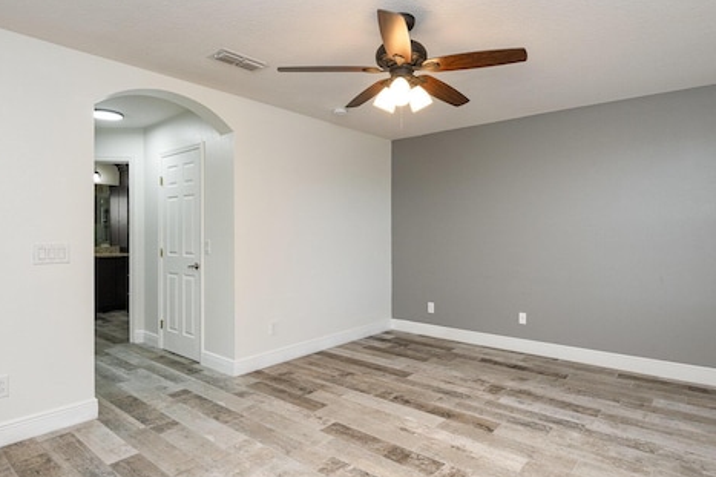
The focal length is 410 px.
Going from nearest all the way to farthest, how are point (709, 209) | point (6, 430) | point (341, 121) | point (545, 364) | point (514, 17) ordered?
point (514, 17) < point (6, 430) < point (709, 209) < point (545, 364) < point (341, 121)

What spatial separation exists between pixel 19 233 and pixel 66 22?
1.33 metres

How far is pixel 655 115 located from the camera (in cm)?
352

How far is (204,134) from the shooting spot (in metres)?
4.28

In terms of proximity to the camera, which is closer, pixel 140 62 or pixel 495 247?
pixel 140 62

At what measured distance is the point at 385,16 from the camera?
6.16ft

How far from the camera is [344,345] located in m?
4.84

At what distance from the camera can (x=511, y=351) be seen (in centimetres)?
441

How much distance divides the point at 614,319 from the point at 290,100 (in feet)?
12.2

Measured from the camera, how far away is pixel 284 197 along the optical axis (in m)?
4.32

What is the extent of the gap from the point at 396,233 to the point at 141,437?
11.9 ft

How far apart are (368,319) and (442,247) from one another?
131 centimetres

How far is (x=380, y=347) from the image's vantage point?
474 centimetres

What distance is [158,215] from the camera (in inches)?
195

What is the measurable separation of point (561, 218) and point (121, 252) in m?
7.15

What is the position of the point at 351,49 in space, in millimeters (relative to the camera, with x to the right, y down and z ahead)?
(-28, -1277, 2807)

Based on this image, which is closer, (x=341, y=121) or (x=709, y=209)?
(x=709, y=209)

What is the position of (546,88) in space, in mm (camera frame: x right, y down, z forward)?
(1635, -1296, 3413)

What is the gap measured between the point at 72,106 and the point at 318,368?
113 inches

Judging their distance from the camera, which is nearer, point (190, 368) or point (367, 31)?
point (367, 31)

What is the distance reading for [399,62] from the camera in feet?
7.49

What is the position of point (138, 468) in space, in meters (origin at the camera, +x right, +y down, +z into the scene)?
(-1.19, 1.27, 2.43)

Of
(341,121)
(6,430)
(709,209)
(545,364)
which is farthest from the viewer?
(341,121)
